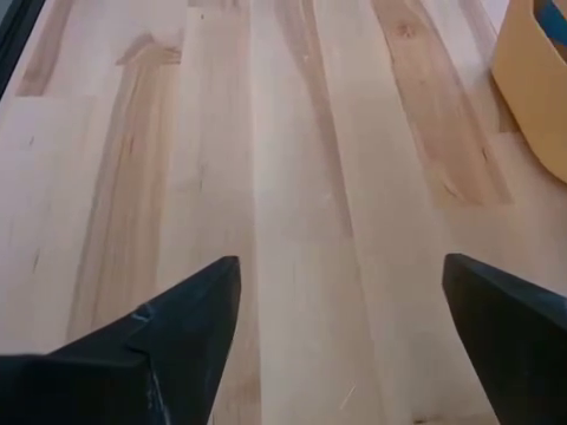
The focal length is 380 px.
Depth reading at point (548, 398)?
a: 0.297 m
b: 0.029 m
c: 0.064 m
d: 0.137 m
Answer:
c
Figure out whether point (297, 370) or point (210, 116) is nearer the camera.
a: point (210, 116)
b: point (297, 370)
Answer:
b
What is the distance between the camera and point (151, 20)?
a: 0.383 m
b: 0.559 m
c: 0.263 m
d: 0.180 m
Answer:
c
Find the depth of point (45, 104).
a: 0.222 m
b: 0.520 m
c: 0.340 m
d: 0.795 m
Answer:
a
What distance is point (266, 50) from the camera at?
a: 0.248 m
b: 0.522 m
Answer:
a
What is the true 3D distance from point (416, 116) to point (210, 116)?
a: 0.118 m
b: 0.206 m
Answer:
a
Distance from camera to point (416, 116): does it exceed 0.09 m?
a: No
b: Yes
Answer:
b
